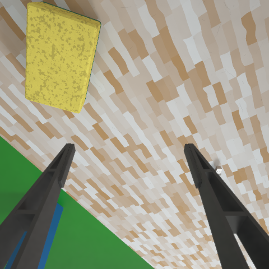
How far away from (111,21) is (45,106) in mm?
144

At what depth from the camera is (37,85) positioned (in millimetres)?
224

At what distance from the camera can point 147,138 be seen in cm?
31.3

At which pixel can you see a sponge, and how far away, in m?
[59,55], 0.206 m

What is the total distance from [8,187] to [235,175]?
5.318 ft

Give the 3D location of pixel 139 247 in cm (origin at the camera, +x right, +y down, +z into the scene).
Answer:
(1.3, 28.3, 50.7)

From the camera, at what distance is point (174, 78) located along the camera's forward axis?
259 millimetres

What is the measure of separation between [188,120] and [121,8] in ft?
0.544

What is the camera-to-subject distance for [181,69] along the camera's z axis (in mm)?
253

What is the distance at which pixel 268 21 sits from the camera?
22.4 cm

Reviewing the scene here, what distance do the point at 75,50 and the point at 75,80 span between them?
32 mm

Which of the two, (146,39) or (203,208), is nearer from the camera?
(146,39)

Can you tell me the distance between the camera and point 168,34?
0.754 ft

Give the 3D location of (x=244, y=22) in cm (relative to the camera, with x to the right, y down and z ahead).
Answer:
(11.8, -12.1, 22.4)

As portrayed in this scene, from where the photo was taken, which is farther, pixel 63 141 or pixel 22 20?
pixel 63 141

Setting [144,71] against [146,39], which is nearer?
[146,39]

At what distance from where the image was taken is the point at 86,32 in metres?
0.194

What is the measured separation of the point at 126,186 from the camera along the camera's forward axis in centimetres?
37.7
